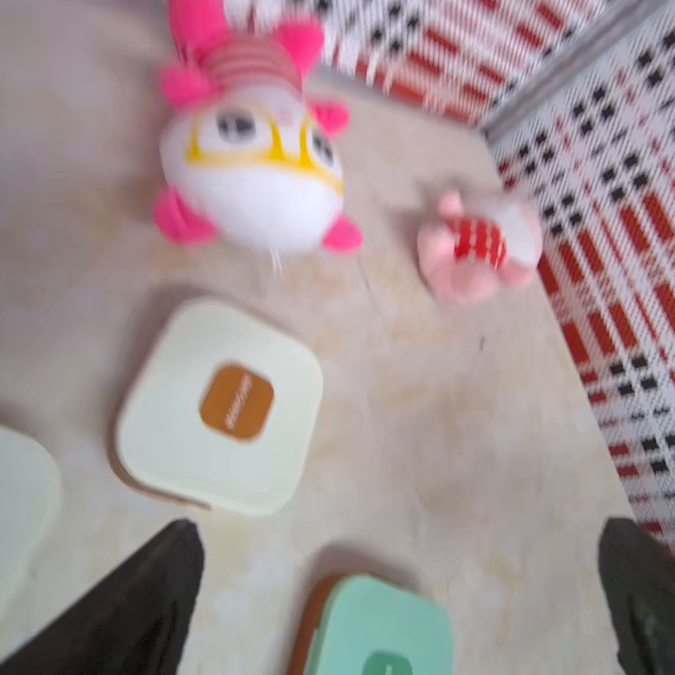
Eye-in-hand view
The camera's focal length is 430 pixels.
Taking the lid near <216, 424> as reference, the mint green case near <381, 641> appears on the right side in the photo.
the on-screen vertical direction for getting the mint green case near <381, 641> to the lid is up
